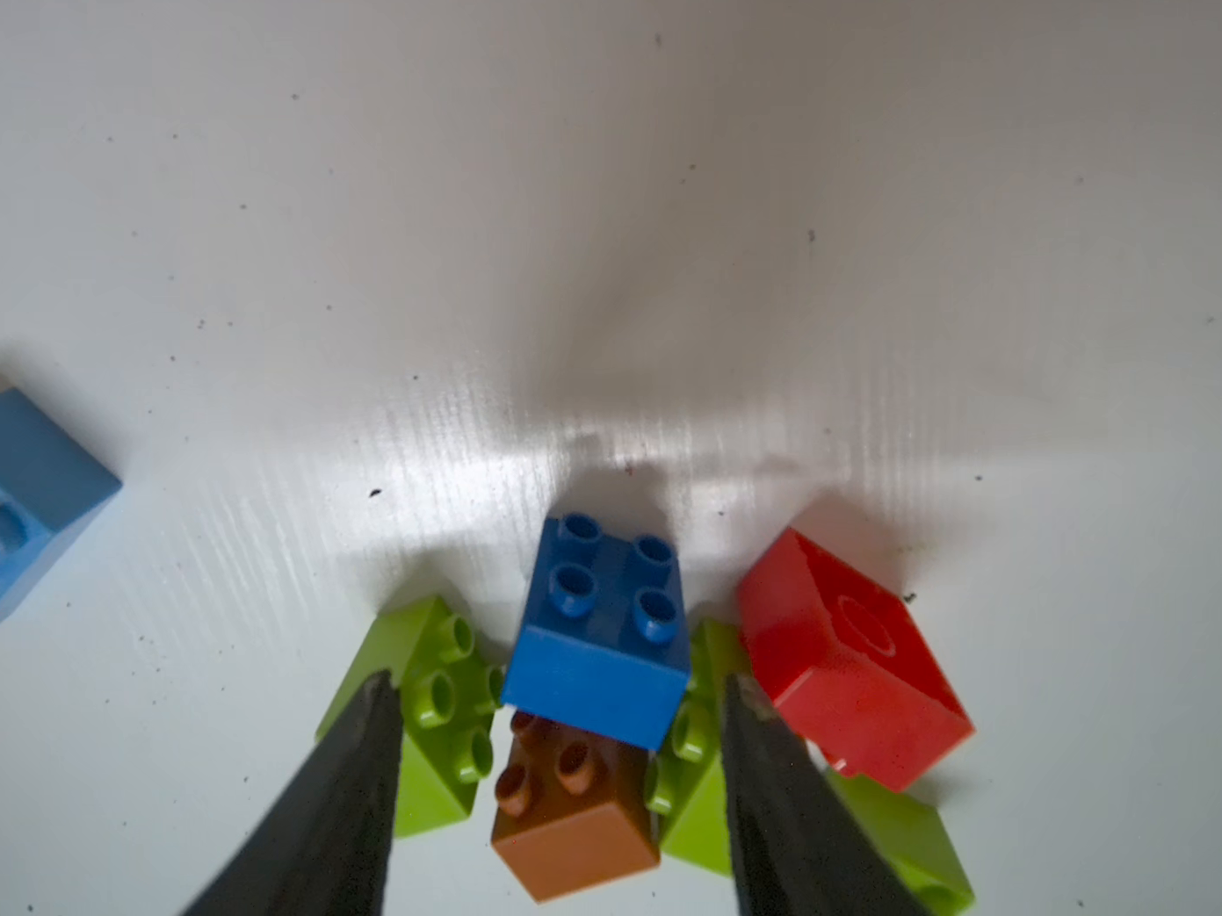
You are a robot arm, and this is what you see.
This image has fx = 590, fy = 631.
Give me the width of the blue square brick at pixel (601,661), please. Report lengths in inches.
1.2 inches.

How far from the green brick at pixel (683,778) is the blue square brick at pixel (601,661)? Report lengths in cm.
3.6 centimeters.

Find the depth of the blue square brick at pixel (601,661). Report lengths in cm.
10.7 centimeters.

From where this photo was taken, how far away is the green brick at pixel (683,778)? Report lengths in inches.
4.8 inches.

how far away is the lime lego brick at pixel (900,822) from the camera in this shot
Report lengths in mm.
143 millimeters.

